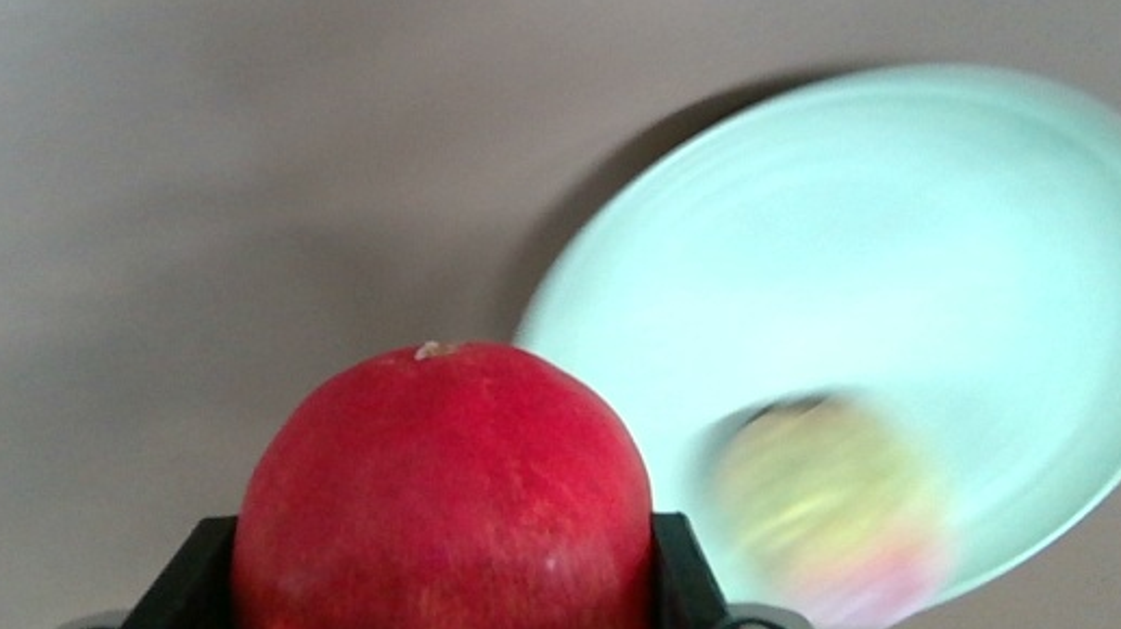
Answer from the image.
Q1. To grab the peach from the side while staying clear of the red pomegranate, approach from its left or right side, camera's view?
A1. Right

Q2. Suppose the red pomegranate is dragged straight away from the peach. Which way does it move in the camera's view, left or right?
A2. Left

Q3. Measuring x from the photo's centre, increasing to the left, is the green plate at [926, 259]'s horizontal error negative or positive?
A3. Negative

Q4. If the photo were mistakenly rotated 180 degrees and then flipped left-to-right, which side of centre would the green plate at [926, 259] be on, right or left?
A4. Right

